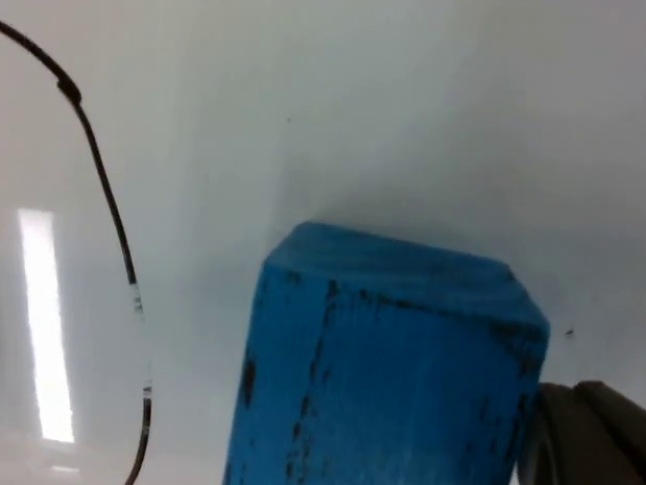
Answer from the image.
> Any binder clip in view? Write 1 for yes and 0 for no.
0
> Is the spot at pixel (x=127, y=406) nearer the camera than the spot at pixel (x=450, y=138), or is it the reverse?
the spot at pixel (x=450, y=138)
> Locate the blue cube with one point.
(x=384, y=376)
